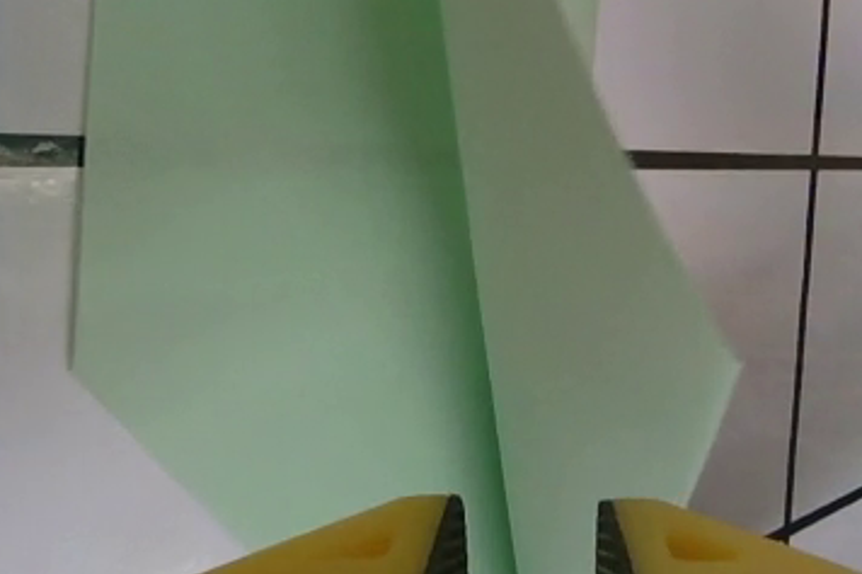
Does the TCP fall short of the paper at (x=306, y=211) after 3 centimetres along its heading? yep
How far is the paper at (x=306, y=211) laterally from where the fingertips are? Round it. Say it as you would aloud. left: three centimetres
